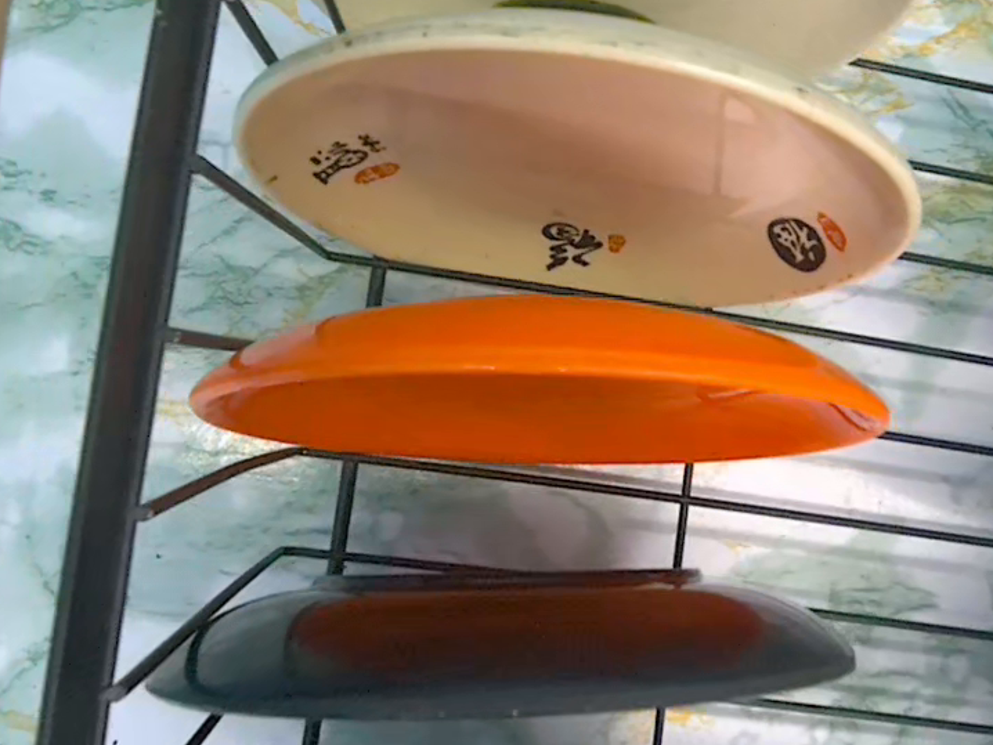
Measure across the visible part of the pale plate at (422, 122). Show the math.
Physical size ~ 13.5 cm
Edge pixels: (243, 99), (919, 201)
Size in pixels = sqrt((919 - 243)**2 + (201 - 99)**2) = 684 px
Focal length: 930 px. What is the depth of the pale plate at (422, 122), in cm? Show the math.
Distance from the camera = focal length * physical size / size in pixels = 930 * 13.5 / 684 = 18.4 cm
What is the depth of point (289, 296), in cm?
28.8
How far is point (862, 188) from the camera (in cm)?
19.0
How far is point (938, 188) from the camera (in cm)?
31.2
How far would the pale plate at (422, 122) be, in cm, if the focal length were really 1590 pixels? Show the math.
Distance from the camera = focal length * physical size / size in pixels = 1590 * 13.5 / 684 = 31.4 cm
